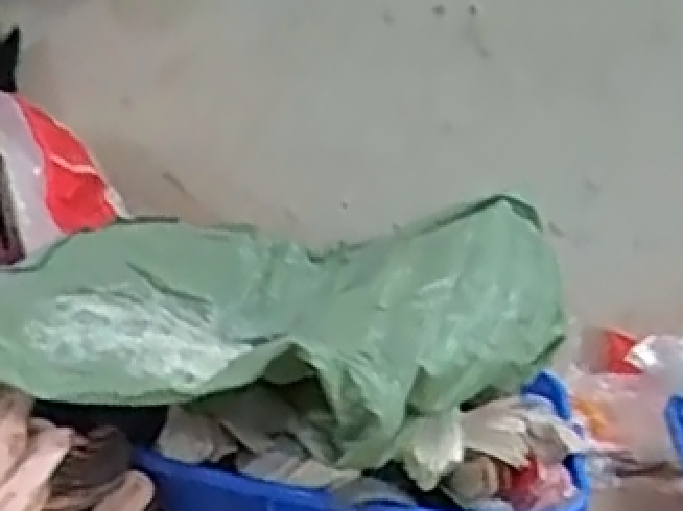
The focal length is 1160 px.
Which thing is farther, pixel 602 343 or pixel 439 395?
pixel 602 343

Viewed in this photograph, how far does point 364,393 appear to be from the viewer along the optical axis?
1.161 meters

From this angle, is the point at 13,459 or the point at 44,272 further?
the point at 44,272

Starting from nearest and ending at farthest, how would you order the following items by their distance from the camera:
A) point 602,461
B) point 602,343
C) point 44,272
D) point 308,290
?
point 44,272 < point 308,290 < point 602,461 < point 602,343

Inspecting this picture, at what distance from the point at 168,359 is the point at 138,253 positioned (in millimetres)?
243

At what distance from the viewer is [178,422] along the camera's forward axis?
132.5cm

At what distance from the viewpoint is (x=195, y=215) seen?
2131mm

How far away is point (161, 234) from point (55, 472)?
463 mm

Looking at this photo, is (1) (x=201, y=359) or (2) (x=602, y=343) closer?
(1) (x=201, y=359)

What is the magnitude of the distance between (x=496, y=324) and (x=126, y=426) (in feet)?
1.441

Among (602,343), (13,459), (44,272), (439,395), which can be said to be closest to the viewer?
(13,459)

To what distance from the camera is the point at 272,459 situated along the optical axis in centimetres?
130.0

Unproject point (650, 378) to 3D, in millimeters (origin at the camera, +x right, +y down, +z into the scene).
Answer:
(436, 175, 1674)

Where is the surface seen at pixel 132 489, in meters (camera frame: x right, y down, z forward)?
(-0.222, 0.249, 1.215)

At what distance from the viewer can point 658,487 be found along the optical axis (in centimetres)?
174.2

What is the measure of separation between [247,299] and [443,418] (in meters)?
0.366

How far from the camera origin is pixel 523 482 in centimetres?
132.3

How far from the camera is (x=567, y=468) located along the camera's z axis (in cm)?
141.3

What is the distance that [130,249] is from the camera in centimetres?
151.4

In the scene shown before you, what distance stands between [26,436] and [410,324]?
0.411 metres

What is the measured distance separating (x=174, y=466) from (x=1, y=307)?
0.271 metres

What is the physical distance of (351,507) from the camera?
128.4cm

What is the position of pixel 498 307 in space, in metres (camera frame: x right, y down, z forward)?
(0.180, 0.061, 1.360)
